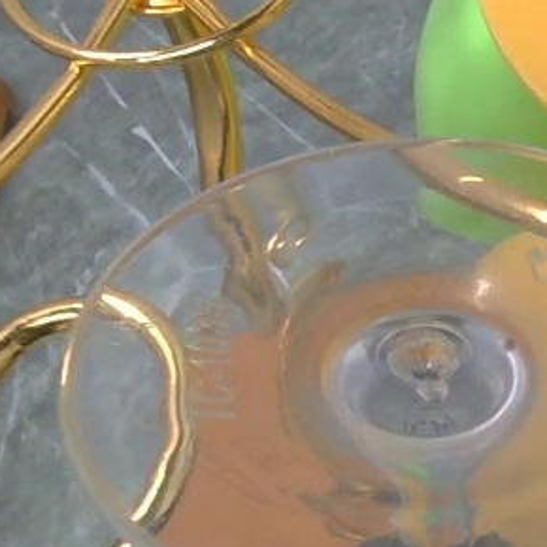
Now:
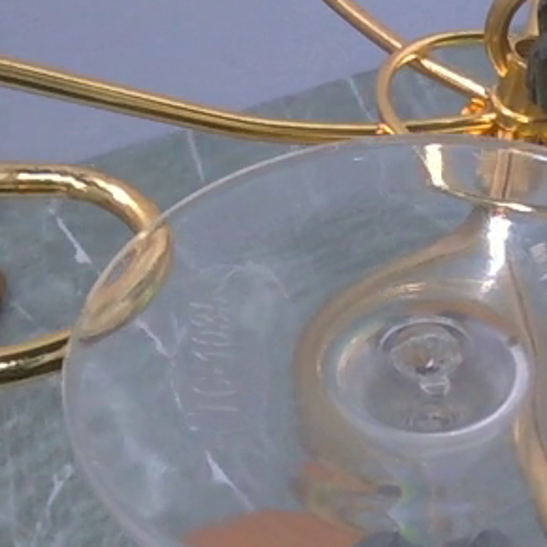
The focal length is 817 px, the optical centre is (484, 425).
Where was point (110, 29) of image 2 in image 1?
out of view
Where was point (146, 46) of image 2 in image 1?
out of view
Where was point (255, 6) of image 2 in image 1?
out of view
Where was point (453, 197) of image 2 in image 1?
moved
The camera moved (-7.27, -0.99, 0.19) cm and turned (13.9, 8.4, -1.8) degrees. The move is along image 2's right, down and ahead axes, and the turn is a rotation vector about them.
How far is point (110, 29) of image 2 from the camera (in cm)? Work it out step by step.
Match in image 1: out of view, so can't triangulate
Depth ~ 54.5 cm
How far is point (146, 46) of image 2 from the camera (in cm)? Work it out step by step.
Match in image 1: out of view, so can't triangulate
Depth ~ 56.9 cm
